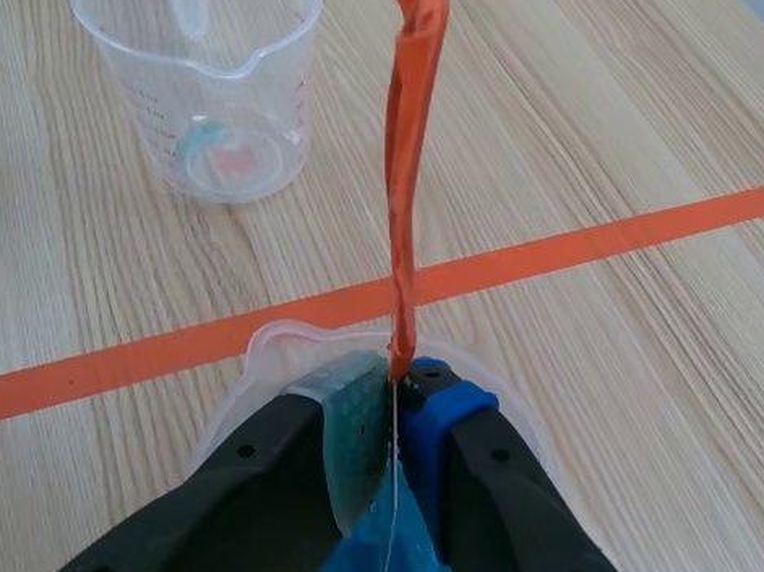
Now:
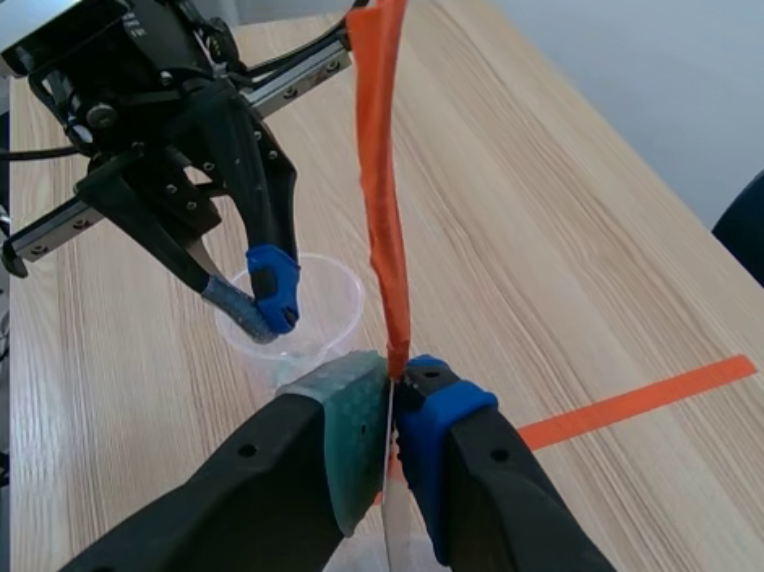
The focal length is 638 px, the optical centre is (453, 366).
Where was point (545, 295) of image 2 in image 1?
[567, 81]
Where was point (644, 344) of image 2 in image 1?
[698, 150]
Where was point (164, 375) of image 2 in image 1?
[8, 135]
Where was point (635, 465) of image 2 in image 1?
[694, 296]
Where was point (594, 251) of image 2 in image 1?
[628, 37]
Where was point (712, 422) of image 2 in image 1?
out of view
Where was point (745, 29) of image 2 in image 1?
out of view
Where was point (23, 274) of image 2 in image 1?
out of view
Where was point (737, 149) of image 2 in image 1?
out of view
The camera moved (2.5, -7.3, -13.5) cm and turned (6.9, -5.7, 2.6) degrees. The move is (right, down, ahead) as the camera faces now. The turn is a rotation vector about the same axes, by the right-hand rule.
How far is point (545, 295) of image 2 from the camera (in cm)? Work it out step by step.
Match in image 1: (567, 81)
Lens distortion: small
With the camera's turn undone = (567, 81) rotated by (-6.9, 5.7, -2.6) degrees = (616, 158)
Shift in y = 158 - 295 = -137 px
Pixels from centre = 158 - 366 = -208 px
Depth = (focal length * move down - pixels from centre * move ahead) / shift = (638 * (-7.3) - (-208) * (-13.5)) / (-137) = (-4657.4 - 2808) / (-137) = -7465.4 / (-137) = 54.5 cm
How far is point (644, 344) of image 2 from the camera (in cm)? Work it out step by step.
Match in image 1: (698, 150)
Lens distortion: small
With the camera's turn undone = (698, 150) rotated by (-6.9, 5.7, -2.6) degrees = (755, 213)
Shift in y = 213 - 344 = -131 px
Pixels from centre = 213 - 366 = -153 px
Depth = (focal length * move down - pixels from centre * move ahead) / shift = (638 * (-7.3) - (-153) * (-13.5)) / (-131) = (-4657.4 - 2065.5) / (-131) = -6722.9 / (-131) = 51.3 cm
